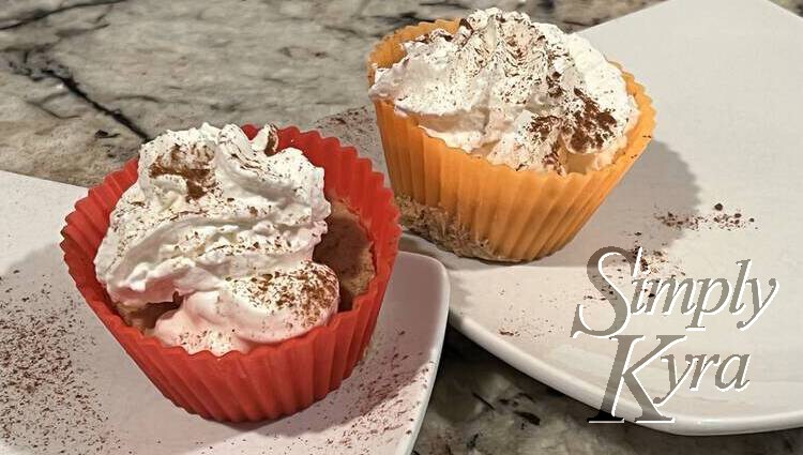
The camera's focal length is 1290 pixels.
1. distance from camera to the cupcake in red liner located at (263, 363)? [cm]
26.3 cm
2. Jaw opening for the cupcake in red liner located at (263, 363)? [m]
0.062 m
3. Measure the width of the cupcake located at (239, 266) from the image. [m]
0.067 m
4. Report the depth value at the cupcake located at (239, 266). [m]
0.264 m
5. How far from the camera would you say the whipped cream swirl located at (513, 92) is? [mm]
304 mm
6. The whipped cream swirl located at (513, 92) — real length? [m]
0.063 m
